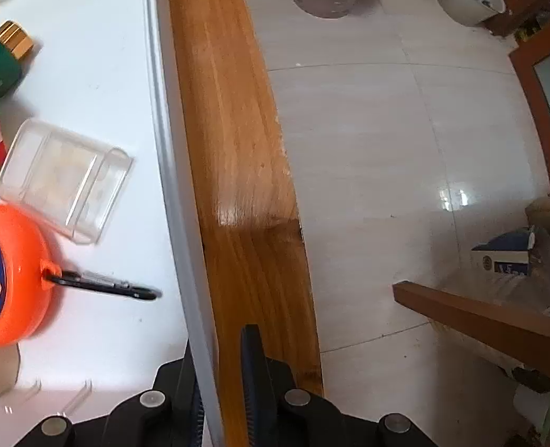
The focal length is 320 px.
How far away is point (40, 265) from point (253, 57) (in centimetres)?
16.0

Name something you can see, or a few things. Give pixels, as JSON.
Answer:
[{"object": "chair", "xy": [536, 343]}, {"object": "clear case", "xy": [64, 179]}]

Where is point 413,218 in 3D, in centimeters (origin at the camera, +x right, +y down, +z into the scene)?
(40.8, -2.0, 89.2)

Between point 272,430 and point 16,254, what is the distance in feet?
0.439

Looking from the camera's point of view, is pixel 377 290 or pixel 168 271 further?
pixel 377 290

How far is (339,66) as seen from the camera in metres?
0.889

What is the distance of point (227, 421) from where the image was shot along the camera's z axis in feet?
0.501

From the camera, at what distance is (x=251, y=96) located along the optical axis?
0.550ft

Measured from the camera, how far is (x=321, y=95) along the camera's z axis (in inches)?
34.53

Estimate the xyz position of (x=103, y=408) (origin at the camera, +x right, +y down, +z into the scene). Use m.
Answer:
(-0.084, 0.093, 0.127)

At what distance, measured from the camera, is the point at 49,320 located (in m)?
0.141

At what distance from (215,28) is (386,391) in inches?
39.93

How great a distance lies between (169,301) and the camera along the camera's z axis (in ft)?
0.485

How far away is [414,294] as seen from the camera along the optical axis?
0.774 meters

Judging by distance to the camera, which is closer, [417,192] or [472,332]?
[472,332]

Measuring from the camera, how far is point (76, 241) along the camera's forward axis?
0.144 meters

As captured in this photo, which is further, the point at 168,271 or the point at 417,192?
the point at 417,192

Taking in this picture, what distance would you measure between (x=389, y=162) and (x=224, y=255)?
0.837 metres
